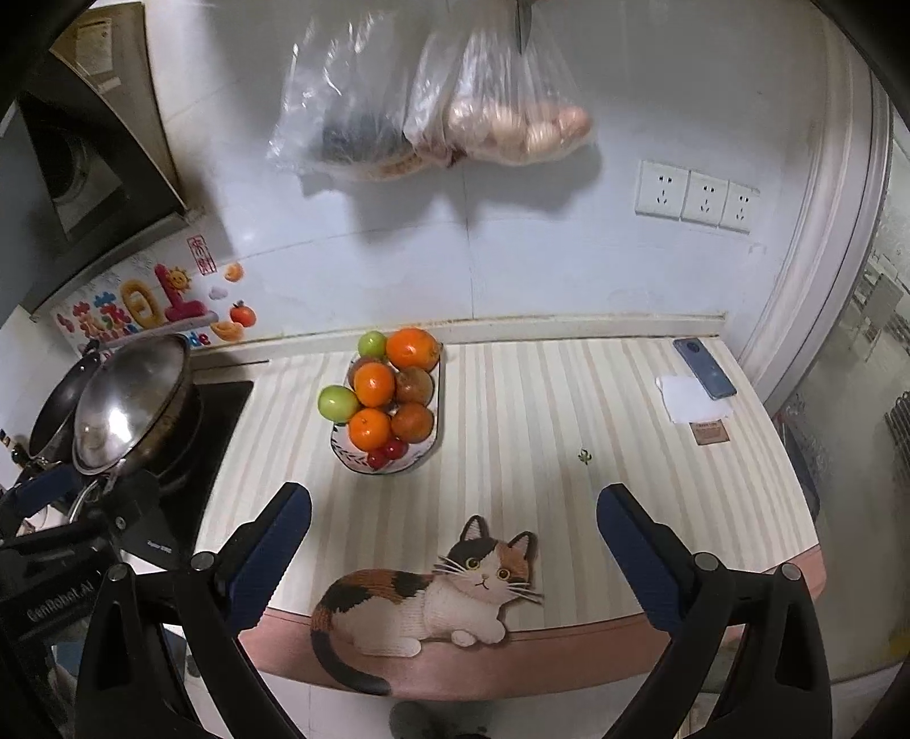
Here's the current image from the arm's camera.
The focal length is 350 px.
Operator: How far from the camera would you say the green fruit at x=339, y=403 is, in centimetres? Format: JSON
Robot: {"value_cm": 47.9}
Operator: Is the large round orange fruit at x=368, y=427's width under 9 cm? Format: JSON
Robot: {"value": true}
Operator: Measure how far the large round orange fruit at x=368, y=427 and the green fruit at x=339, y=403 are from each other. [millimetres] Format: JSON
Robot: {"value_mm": 56}
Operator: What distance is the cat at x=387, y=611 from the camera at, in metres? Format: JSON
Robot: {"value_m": 0.345}
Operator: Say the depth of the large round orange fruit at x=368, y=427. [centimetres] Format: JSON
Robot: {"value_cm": 46.6}
